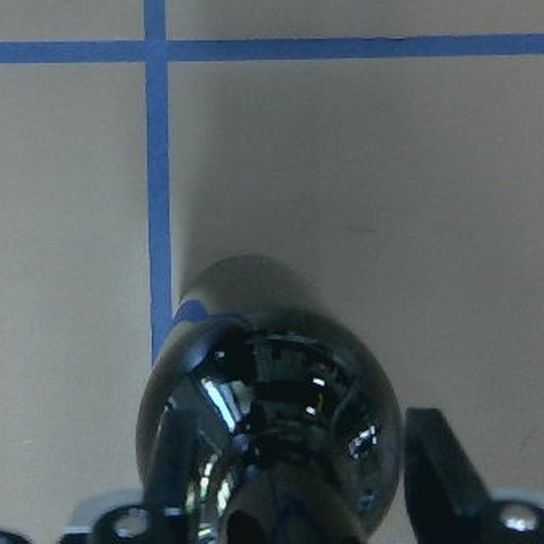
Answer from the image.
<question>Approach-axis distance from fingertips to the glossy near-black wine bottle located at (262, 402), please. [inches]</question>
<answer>0.7 inches</answer>
